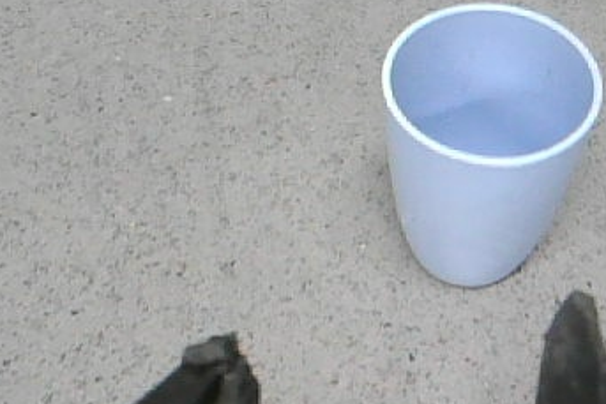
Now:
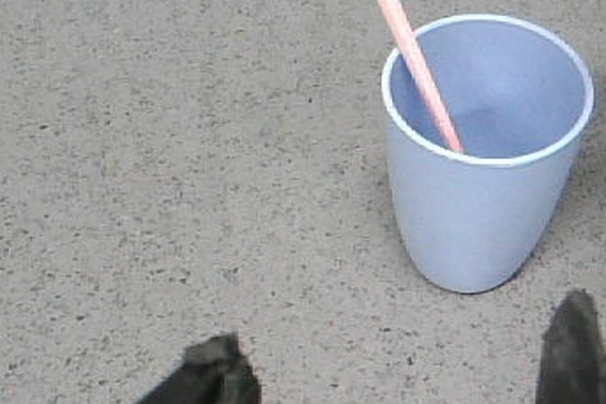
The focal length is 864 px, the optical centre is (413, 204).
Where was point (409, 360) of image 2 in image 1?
[410, 356]
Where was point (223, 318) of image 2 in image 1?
[220, 313]
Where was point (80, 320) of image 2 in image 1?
[74, 314]
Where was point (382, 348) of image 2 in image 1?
[383, 344]
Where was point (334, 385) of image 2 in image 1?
[335, 382]
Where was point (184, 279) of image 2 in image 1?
[180, 273]
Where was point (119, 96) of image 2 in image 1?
[112, 81]
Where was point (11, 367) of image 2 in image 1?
[5, 364]
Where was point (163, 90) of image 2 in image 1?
[157, 75]
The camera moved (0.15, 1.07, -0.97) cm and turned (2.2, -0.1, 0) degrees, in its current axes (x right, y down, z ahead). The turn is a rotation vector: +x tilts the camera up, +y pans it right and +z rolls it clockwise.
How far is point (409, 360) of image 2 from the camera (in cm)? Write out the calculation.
Match in image 1: (410, 356)
Lens distortion: small
Without the rotation = (410, 356) rotated by (-2.2, 0.1, 0) degrees = (411, 390)
Parallax in y = 390 - 360 = 30 px
Pixels from centre = 390 - 204 = 186 px
Depth = (focal length * move down - pixels from centre * move ahead) / parallax = (864 * 1.07 - 186 * (-0.97)) / 30 = (924.48 - (-180.42)) / 30 = 1104.9 / 30 = 36.8 cm
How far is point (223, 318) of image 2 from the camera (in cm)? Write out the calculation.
Match in image 1: (220, 313)
Lens distortion: small
Without the rotation = (220, 313) rotated by (-2.2, 0.1, 0) degrees = (221, 347)
Parallax in y = 347 - 318 = 29 px
Pixels from centre = 347 - 204 = 143 px
Depth = (focal length * move down - pixels from centre * move ahead) / parallax = (864 * 1.07 - 143 * (-0.97)) / 29 = (924.48 - (-138.71)) / 29 = 1063.19 / 29 = 36.7 cm
